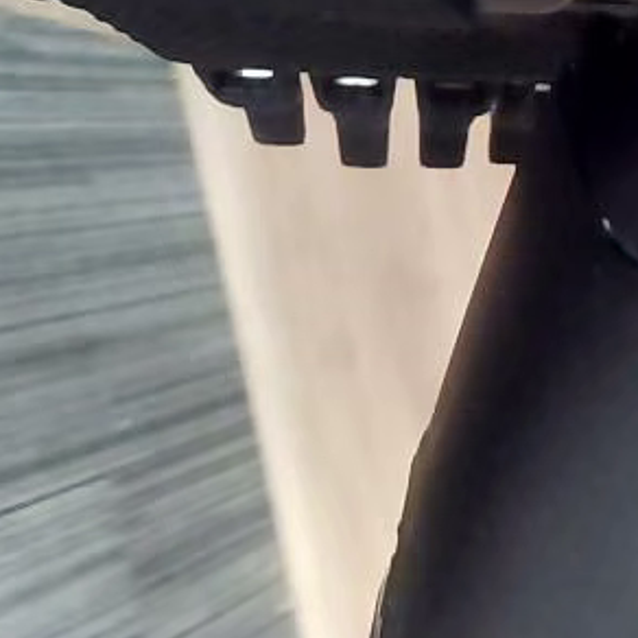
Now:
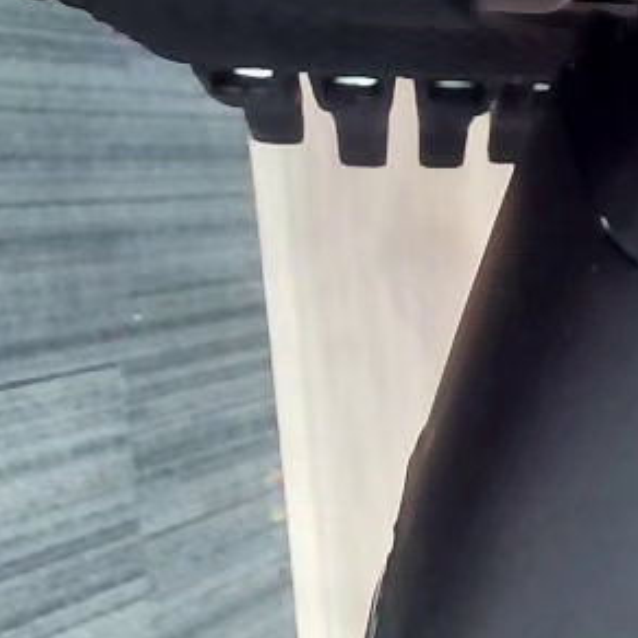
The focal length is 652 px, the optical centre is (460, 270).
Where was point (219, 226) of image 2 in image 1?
[196, 320]
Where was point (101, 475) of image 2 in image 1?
[100, 592]
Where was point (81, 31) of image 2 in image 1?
[42, 154]
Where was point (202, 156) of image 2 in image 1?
[170, 255]
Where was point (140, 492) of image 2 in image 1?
[142, 604]
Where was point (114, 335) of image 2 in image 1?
[101, 447]
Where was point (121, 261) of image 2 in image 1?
[101, 372]
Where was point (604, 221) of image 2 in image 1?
on the gripper
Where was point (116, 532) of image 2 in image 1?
out of view
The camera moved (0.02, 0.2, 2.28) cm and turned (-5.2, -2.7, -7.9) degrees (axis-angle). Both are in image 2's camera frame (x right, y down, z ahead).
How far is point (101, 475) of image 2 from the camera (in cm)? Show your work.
In image 1: (100, 592)
Lens distortion: small
Corrected for the turn = (100, 592) rotated by (5.2, 2.7, 7.9) degrees = (117, 468)
Parallax in x = 117 - 101 = 16 px
Pixels from centre = 117 - 460 = -343 px
Depth = (focal length × move right - pixels from centre × move ahead) / parallax = (652 × 0.02 - (-343) × 2.28) / 16 = (13.04 - (-782.04)) / 16 = 795.08 / 16 = 49.7 cm
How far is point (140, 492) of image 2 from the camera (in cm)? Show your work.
In image 1: (142, 604)
Lens distortion: small
Corrected for the turn = (142, 604) rotated by (5.2, 2.7, 7.9) degrees = (154, 485)
Parallax in x = 154 - 140 = 14 px
Pixels from centre = 154 - 460 = -306 px
Depth = (focal length × move right - pixels from centre × move ahead) / parallax = (652 × 0.02 - (-306) × 2.28) / 14 = (13.04 - (-697.68)) / 14 = 710.72 / 14 = 50.8 cm
